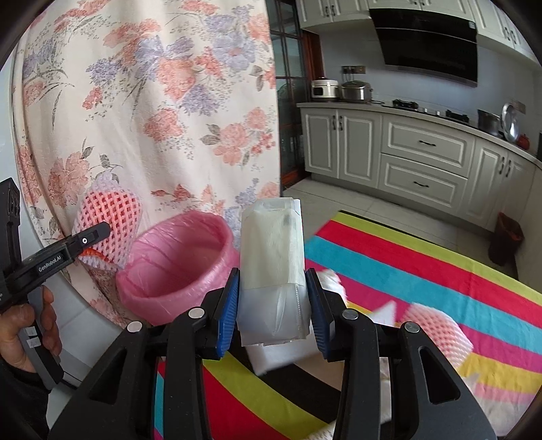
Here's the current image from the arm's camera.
Straight-line distance, the white plastic packet seen at (273,312) to the striped cloth seen at (381,265)? [m] Roughly is fine.
0.32 m

If I'm looking through this camera, how far away is the striped cloth seen at (381,265)? [m] Roughly is fine.
0.34 m

gripper aperture needed for the white plastic packet seen at (273,312)? [m] Roughly is fine.
0.03 m

What's the distance to the white plastic packet seen at (273,312) from the camera position? [m] Roughly is fine.
0.10 m

